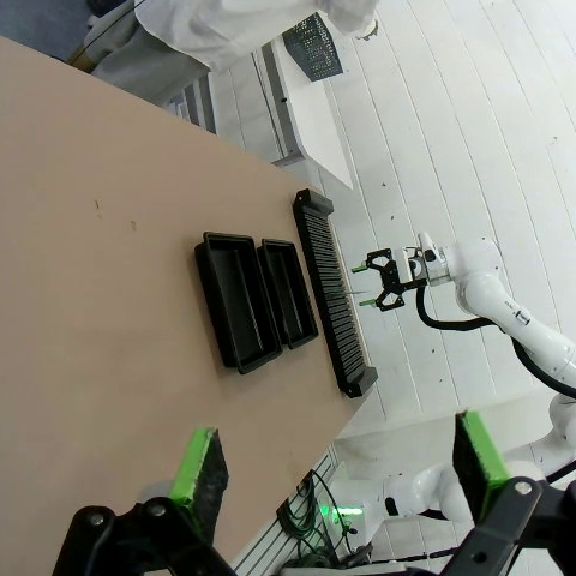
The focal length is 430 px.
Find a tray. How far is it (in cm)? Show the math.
Location: (241, 312)
Endpoints: (220, 234), (255, 368)
Size in pixels = sqrt((255 - 220)^2 + (368 - 234)^2) = 138 px
True size ≈ 19.1 cm
Distance = focal length * true size / size in pixels = 430 * 19.1 / 138 = 59.5 cm
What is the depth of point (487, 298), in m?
0.91
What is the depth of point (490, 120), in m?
2.03
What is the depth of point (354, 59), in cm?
220.4
